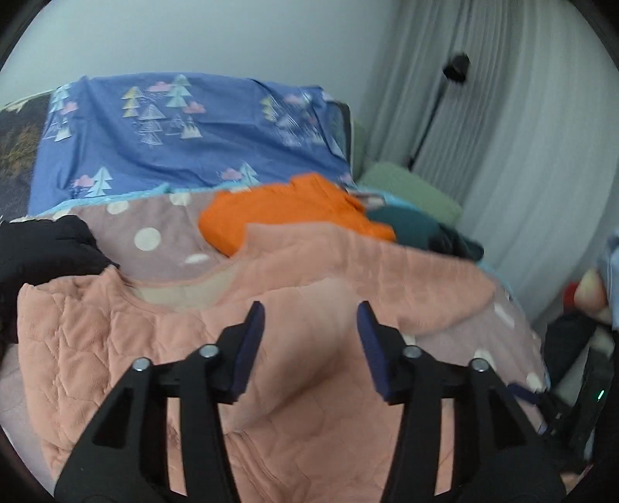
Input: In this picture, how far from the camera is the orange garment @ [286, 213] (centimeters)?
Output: about 41.1cm
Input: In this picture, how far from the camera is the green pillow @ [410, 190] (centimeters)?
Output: about 104.9cm
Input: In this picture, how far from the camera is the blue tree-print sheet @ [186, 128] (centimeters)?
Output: about 74.8cm
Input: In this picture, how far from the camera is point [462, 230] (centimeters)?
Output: about 104.8cm
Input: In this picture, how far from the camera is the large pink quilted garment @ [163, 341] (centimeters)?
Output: about 22.4cm
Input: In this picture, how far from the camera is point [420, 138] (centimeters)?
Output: about 116.1cm
